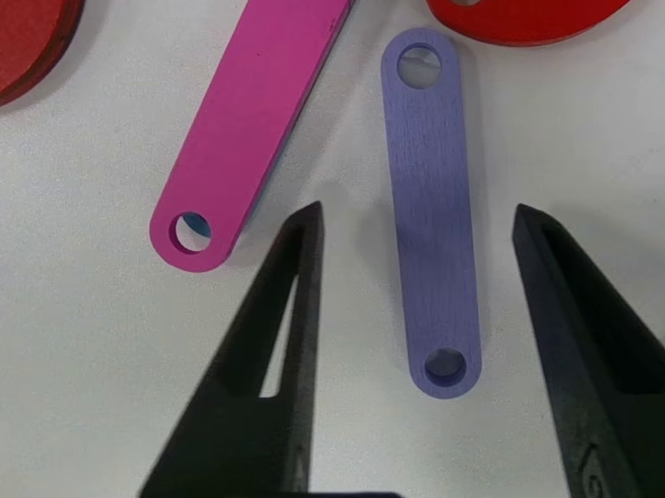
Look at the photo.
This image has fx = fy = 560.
> Assess: is the short purple bar at x=432, y=218 too wide for a finger spread of 0.034 m?
A. Yes B. No
B. No
> The short purple bar at x=432, y=218 doesn't move. Which way, right or left, does the pink bar at x=259, y=96 need to travel in the image to reach it?
A. right B. left
A. right
> In image coordinates, must the short purple bar at x=432, y=218 move up or down to reach the pink bar at x=259, y=96?
A. up B. down
A. up
